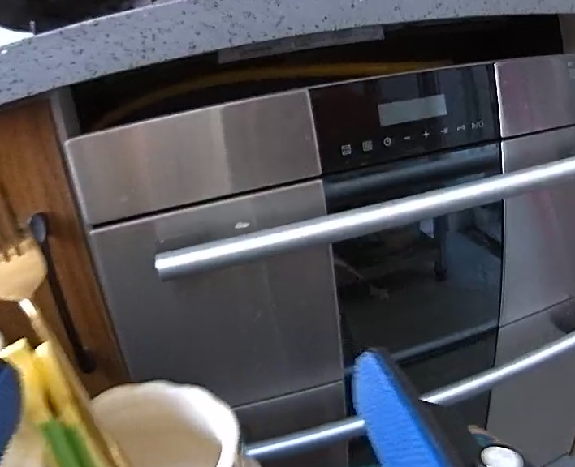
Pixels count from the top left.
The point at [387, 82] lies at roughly forty-one centimetres from the camera.
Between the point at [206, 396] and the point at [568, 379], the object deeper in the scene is the point at [568, 379].
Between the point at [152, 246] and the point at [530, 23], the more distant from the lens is the point at [530, 23].
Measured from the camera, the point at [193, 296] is forty-two centimetres away.
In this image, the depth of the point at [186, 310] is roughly forty-three centimetres.
